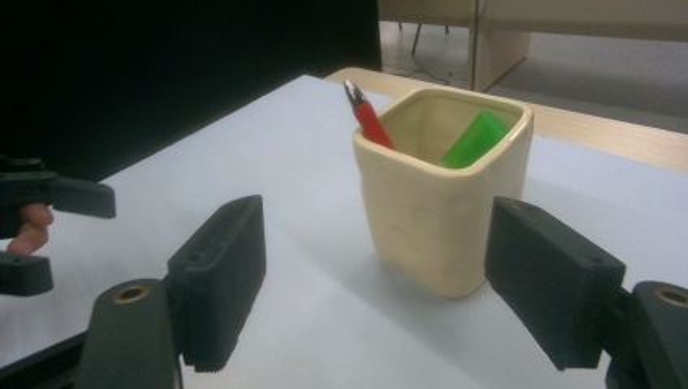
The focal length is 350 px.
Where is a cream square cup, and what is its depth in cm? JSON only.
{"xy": [429, 200], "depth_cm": 18.6}
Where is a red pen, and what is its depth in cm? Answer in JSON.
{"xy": [364, 112], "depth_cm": 20.4}
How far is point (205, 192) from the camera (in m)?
0.39
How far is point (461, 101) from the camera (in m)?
0.23
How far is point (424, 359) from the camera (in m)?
0.21
